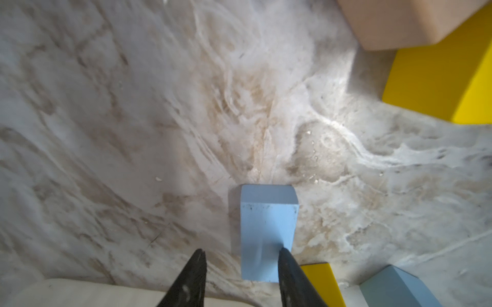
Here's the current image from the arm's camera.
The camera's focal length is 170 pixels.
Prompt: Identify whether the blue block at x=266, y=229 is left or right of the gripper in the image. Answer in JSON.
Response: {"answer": "right"}

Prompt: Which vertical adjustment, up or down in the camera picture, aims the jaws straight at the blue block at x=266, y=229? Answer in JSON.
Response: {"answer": "up"}

